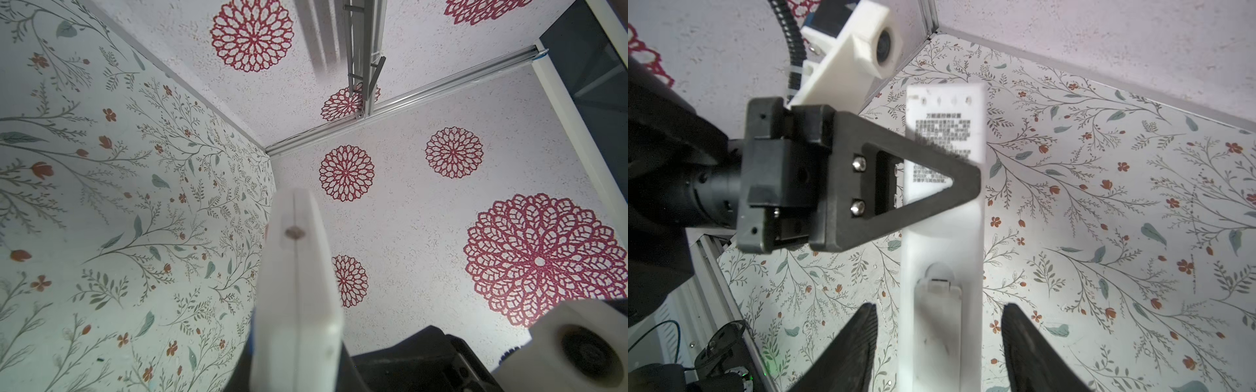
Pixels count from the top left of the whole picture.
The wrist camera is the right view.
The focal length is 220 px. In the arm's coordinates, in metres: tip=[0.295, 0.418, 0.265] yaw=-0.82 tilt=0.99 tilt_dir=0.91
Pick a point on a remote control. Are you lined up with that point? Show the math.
Remote control: pixel (944, 230)
Going straight down, the gripper lands at: (949, 316)
Offset right in the image ≈ 0.001 m
Offset up in the image ≈ 0.039 m
Image right, in the arm's axes = (cos(yaw), sin(yaw)) = (cos(-0.82), sin(-0.82)) = (0.682, -0.731)
Image up, in the arm's axes = (-sin(yaw), cos(yaw)) = (0.731, 0.682)
Move = offset right * image right + offset up * image up = 0.001 * (0.682, -0.731) + 0.039 * (0.731, 0.682) = (0.029, 0.026) m
New position = tip + move = (0.295, 0.418) + (0.029, 0.026) = (0.324, 0.444) m
Length of the move = sqrt(0.029^2 + 0.026^2) = 0.039 m
Lined up (within 0.02 m)? 0.039 >= 0.02, so no
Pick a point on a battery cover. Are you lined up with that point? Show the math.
Battery cover: pixel (937, 326)
Going straight down, the gripper lands at: (949, 316)
Offset right in the image ≈ -0.007 m
Offset up in the image ≈ -0.004 m
Image right, in the arm's axes = (cos(yaw), sin(yaw)) = (cos(-0.82), sin(-0.82)) = (0.682, -0.731)
Image up, in the arm's axes = (-sin(yaw), cos(yaw)) = (0.731, 0.682)
Move = offset right * image right + offset up * image up = -0.007 * (0.682, -0.731) + (-0.004) * (0.731, 0.682) = (-0.008, 0.002) m
New position = tip + move = (0.295, 0.418) + (-0.008, 0.002) = (0.287, 0.420) m
Length of the move = sqrt((-0.008)^2 + 0.002^2) = 0.008 m
Lined up (within 0.02 m)? 0.008 < 0.02, so yes
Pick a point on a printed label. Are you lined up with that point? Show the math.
Printed label: pixel (944, 135)
Going straight down, the gripper lands at: (949, 316)
Offset right in the image ≈ 0.006 m (as if seen from straight overhead; perspective puts the point's pixel left of the landing spot)
Offset up in the image ≈ 0.084 m
Image right, in the arm's axes = (cos(yaw), sin(yaw)) = (cos(-0.82), sin(-0.82)) = (0.682, -0.731)
Image up, in the arm's axes = (-sin(yaw), cos(yaw)) = (0.731, 0.682)
Move = offset right * image right + offset up * image up = 0.006 * (0.682, -0.731) + 0.084 * (0.731, 0.682) = (0.065, 0.053) m
New position = tip + move = (0.295, 0.418) + (0.065, 0.053) = (0.360, 0.471) m
Length of the move = sqrt(0.065^2 + 0.053^2) = 0.084 m
Lined up (within 0.02 m)? 0.084 >= 0.02, so no
